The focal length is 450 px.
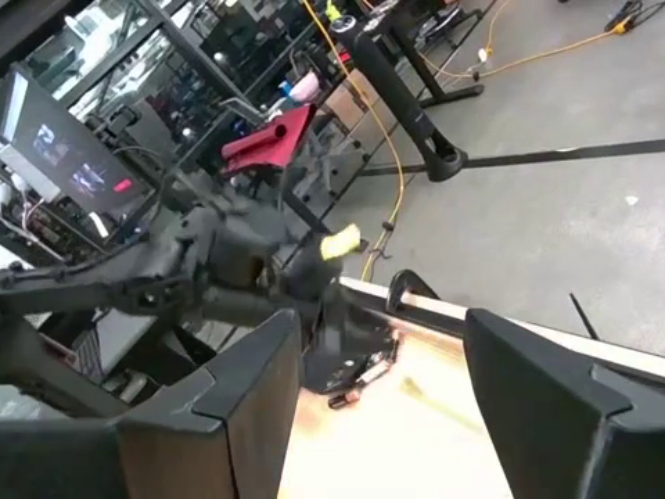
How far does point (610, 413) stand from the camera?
5.9 centimetres

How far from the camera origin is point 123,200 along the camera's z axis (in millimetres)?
1074

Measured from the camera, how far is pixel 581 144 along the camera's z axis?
6.458ft

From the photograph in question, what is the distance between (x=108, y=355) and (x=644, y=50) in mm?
2584

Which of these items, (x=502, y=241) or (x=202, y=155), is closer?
(x=502, y=241)

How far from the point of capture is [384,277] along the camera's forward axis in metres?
2.275

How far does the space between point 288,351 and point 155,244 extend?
408mm

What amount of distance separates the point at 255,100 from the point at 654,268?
2.900 meters

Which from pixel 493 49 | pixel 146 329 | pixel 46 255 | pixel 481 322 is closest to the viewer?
pixel 481 322

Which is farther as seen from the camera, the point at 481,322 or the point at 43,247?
the point at 43,247

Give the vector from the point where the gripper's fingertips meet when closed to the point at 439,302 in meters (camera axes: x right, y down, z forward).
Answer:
(0.138, 0.057, 0.523)

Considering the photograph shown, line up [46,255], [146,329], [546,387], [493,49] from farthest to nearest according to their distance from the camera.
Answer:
[493,49]
[46,255]
[146,329]
[546,387]

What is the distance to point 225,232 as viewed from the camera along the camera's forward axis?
402 mm

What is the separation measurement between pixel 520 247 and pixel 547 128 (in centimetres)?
79.8

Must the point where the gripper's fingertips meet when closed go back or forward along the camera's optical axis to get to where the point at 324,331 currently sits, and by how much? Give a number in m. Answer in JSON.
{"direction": "forward", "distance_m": 0.345}

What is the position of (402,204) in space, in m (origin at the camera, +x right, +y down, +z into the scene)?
(0.418, -0.267, 2.668)

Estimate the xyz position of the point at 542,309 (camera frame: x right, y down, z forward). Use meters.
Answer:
(0.729, 0.209, 1.537)

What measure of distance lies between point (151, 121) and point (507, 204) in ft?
8.672

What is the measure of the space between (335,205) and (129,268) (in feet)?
9.521

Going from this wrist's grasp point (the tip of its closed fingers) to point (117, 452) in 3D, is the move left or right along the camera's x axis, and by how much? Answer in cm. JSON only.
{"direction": "left", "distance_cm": 3.1}

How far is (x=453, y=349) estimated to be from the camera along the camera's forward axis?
56.8cm

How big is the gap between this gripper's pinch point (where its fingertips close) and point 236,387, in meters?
0.050

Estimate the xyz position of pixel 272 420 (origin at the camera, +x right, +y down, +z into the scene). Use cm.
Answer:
(-1.1, 3.0, 8.0)

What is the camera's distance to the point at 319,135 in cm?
343.8

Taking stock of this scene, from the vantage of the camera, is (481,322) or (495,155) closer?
(481,322)

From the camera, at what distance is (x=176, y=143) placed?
3472 millimetres

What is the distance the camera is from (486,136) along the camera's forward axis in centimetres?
254.5
